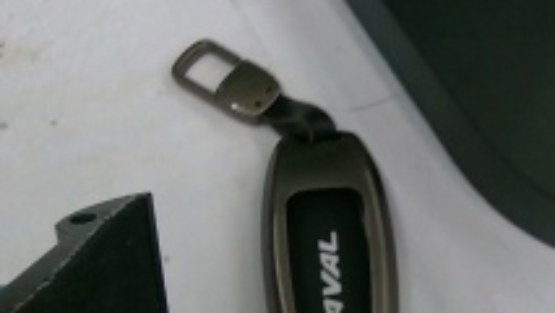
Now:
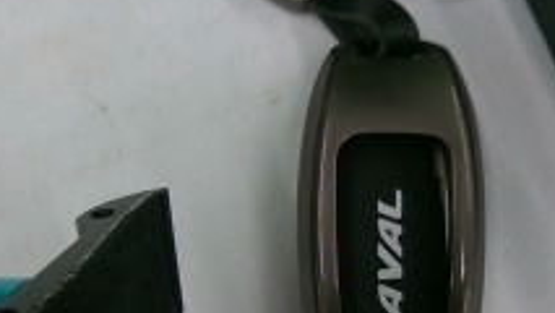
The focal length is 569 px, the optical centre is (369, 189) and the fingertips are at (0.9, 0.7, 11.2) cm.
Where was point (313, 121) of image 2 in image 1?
[268, 188]
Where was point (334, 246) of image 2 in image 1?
[288, 270]
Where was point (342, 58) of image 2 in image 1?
[285, 146]
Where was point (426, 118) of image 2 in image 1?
[345, 177]
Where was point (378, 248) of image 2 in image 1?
[321, 273]
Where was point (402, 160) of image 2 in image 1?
[334, 210]
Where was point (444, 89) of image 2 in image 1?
[356, 157]
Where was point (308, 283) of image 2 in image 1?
[272, 302]
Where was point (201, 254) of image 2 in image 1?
[192, 295]
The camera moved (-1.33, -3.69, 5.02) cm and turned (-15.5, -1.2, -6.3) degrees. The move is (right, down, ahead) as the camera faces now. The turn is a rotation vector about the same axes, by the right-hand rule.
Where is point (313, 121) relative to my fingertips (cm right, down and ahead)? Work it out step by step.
In image 1: (268, 188)
Lens distortion: small
Without the rotation = (268, 188) rotated by (15.5, 1.2, 6.3) degrees = (286, 20)
Parallax in y = 20 - 121 = -101 px
Pixels from centre = 20 - 189 = -169 px
Depth = (focal length * move down - pixels from centre * move ahead) / parallax = (569 * (-3.69) - (-169) * 5.02) / (-101) = (-2099.61 - (-848.38)) / (-101) = -1251.23 / (-101) = 12.4 cm
Right of the camera = (x - centre x) * depth / focal length = (313 - 369) * 12.4 / 569 = -1.2 cm
Down from the camera = (y - centre y) * depth / focal length = (121 - 189) * 12.4 / 569 = -1.5 cm
Offset = (right, down, depth) - fingertips = (-1.2, -1.5, 12.4) - (0.9, 0.7, 11.2) = (-2.1, -2.2, 1.2) cm
Between the fingers? no
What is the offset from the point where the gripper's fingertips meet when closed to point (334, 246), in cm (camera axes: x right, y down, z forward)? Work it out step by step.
In image 1: (288, 270)
Lens distortion: small
Without the rotation = (288, 270) rotated by (15.5, 1.2, 6.3) degrees = (300, 107)
Parallax in y = 107 - 246 = -139 px
Pixels from centre = 107 - 189 = -82 px
Depth = (focal length * move down - pixels from centre * move ahead) / parallax = (569 * (-3.69) - (-82) * 5.02) / (-139) = (-2099.61 - (-411.64)) / (-139) = -1687.97 / (-139) = 12.1 cm
Right of the camera = (x - centre x) * depth / focal length = (334 - 369) * 12.1 / 569 = -0.7 cm
Down from the camera = (y - centre y) * depth / focal length = (246 - 189) * 12.1 / 569 = 1.2 cm
Offset = (right, down, depth) - fingertips = (-0.7, 1.2, 12.1) - (0.9, 0.7, 11.2) = (-1.6, 0.5, 0.9) cm
Between the fingers? maybe
